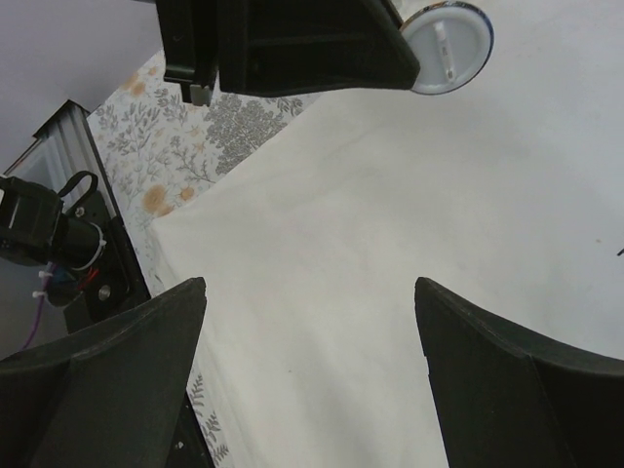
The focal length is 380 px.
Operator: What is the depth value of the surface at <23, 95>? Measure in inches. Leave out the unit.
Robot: 24.8
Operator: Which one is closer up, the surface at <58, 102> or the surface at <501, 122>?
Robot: surface at <501, 122>
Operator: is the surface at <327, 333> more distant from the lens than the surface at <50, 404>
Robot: yes
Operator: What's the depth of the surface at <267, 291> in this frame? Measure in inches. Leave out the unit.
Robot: 15.3
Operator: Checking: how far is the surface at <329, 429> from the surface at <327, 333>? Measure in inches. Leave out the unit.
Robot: 3.1
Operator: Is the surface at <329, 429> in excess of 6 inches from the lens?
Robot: yes
